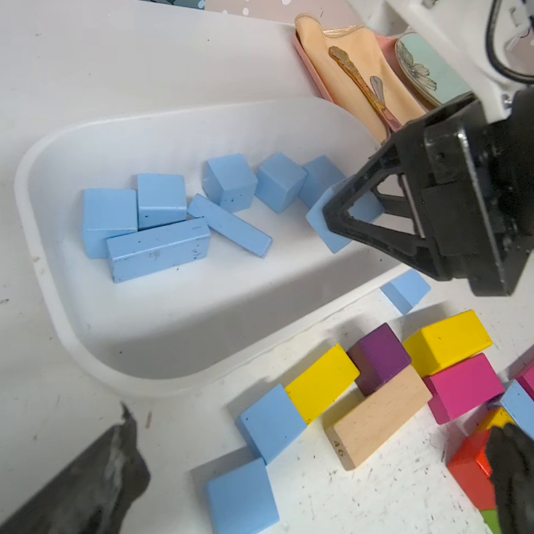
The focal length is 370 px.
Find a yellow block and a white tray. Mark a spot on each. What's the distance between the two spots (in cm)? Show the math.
Yellow block: at (318, 387), depth: about 23.5 cm
White tray: at (159, 331), depth: about 23.1 cm
Offset across the image: about 10.4 cm
Depth offset = 23.5 - 23.1 = 0.4 cm
Distance = sqrt(offset across the image^2 + depth offset^2) = sqrt(10.4^2 + 0.4^2) = 10.4 cm
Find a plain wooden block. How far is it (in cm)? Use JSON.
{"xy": [362, 431], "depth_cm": 22.6}
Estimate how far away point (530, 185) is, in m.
0.138
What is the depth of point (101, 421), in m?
0.198
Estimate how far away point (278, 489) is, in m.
0.208
